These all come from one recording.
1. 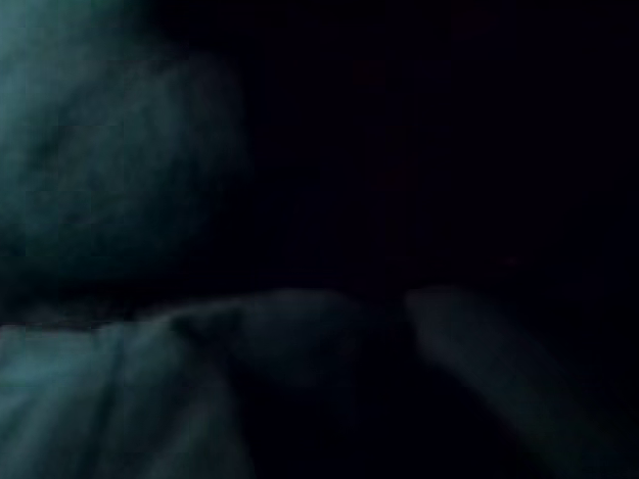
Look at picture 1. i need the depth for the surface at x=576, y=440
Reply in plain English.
Estimated at 0.044 meters.

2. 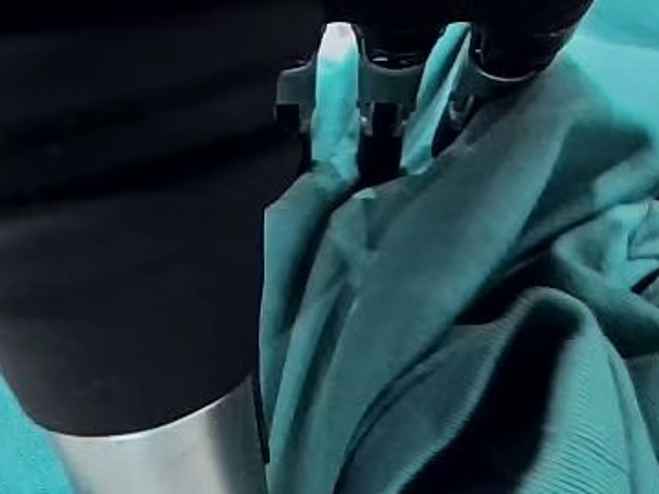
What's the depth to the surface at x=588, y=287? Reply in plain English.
Maybe 0.102 meters.

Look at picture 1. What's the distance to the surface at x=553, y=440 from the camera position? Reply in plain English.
Estimated at 0.044 meters.

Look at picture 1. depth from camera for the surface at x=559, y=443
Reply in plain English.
The surface at x=559, y=443 sits about 0.044 meters away.

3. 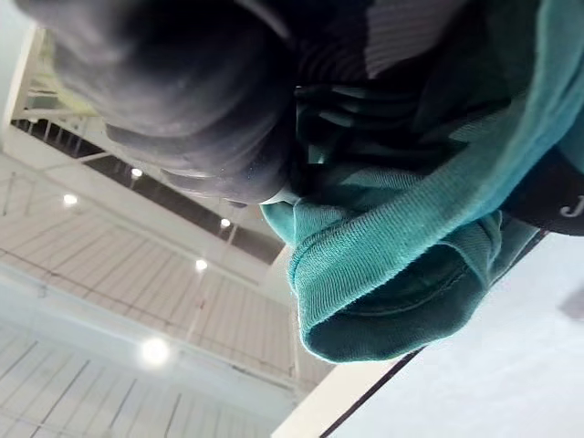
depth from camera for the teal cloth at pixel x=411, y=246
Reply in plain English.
The teal cloth at pixel x=411, y=246 sits about 0.063 meters away.

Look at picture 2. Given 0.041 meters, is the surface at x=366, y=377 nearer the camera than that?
no

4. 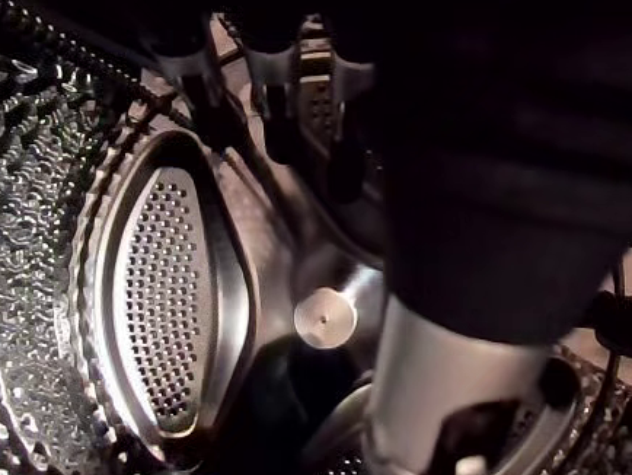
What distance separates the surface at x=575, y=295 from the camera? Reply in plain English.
Depth: 0.067 meters.

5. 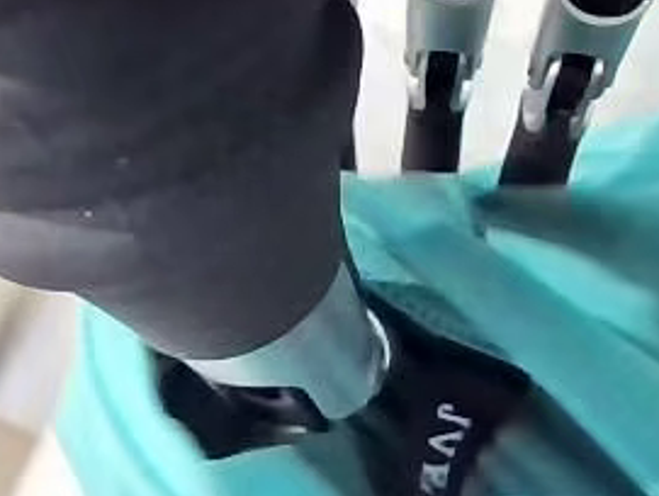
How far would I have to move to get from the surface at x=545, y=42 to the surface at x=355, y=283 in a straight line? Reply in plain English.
Around 0.054 meters, point to point.

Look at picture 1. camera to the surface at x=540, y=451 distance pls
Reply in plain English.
About 0.044 meters.

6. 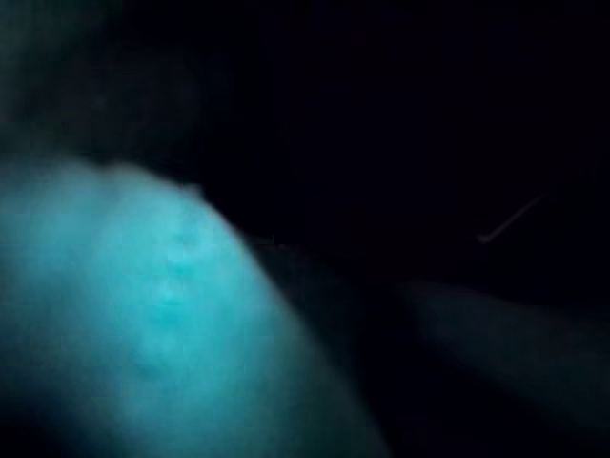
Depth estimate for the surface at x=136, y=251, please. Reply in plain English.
The camera is 0.047 meters from the surface at x=136, y=251.

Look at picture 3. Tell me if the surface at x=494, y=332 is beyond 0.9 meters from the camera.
no

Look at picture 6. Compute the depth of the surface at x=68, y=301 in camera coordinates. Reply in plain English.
0.041 meters or so.

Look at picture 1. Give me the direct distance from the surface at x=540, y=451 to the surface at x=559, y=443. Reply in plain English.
My estimate is 0.003 meters.

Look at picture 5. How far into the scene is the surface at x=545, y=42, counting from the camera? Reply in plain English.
Somewhere near 0.120 meters.

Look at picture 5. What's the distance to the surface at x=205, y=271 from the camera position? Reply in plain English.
Maybe 0.065 meters.

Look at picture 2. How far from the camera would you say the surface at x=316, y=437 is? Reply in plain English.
Close to 0.089 meters.

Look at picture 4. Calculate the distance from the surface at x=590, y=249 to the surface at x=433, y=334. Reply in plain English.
0.026 meters

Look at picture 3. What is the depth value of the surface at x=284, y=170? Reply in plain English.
Somewhere near 0.074 meters.

